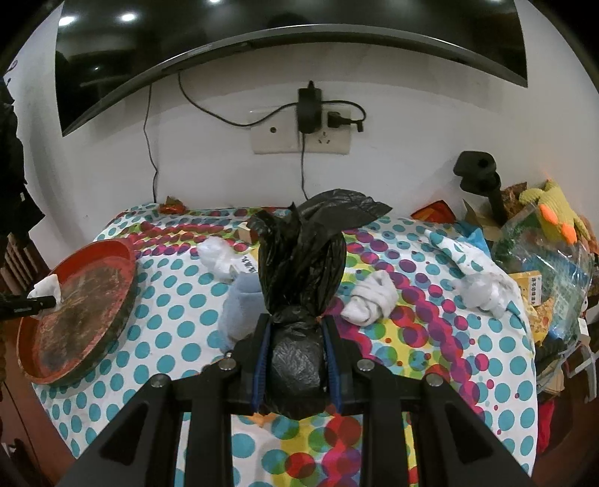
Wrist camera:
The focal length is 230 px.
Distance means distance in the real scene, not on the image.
how far away is point (161, 311) from point (214, 351)
Roughly is fine. Tell me briefly. -> Roughly 0.11m in a straight line.
How much more depth does point (379, 238) have than point (230, 250)? Roughly is fine. Tell me briefly. -> Approximately 0.06m.
Which is closest to the camera between point (359, 287) and point (394, 257)? Tell me briefly. -> Point (359, 287) sits closer.
Of point (161, 311) and point (214, 351), which lies nearer to the camera? Tell me briefly. -> Should be point (214, 351).
Camera-to-point (471, 322) range? Roughly is fine. Tell me briefly. -> Depth: 0.22m.
dist point (379, 238) to point (359, 287)? Roughly is fine. Tell me briefly. -> About 0.15m apart.
